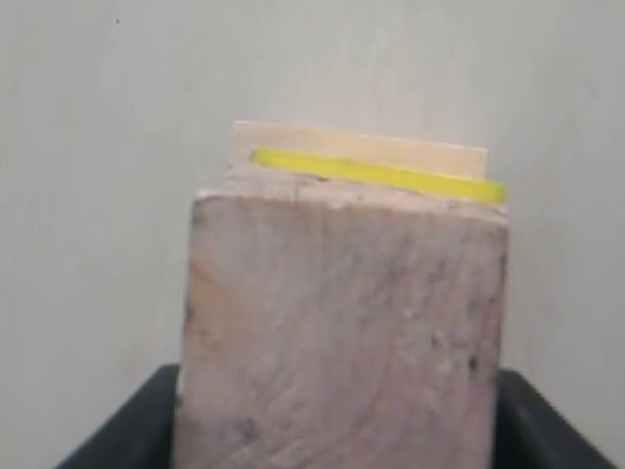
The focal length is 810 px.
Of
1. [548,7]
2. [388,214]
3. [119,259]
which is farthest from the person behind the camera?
[119,259]

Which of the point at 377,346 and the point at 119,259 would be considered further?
the point at 119,259

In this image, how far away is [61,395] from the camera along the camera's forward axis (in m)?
0.344

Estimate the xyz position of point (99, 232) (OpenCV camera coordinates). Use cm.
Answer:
(-8.9, -0.1, 34.1)

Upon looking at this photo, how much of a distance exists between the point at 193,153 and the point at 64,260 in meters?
0.070

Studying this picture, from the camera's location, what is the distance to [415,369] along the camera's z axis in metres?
0.094

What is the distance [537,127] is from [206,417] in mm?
252

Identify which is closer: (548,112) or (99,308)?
(548,112)

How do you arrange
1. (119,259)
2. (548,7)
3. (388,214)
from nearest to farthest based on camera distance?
1. (388,214)
2. (548,7)
3. (119,259)

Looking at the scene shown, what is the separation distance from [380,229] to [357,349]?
0.047 ft

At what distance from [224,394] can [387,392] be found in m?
0.019

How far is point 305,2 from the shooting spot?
1.079 ft

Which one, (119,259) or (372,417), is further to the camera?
(119,259)

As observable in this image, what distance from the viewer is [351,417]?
0.095 metres

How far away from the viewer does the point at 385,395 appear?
0.095m

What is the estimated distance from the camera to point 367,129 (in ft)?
1.070

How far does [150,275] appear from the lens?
1.111 ft

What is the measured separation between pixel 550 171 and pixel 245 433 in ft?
0.812

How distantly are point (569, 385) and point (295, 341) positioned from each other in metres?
0.248

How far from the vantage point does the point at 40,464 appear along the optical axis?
345 millimetres

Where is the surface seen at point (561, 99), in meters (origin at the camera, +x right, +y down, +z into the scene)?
(0.098, -0.053, 0.316)

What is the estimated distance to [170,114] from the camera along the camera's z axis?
337mm

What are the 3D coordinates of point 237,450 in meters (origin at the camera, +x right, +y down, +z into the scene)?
(-0.009, 0.025, 0.095)
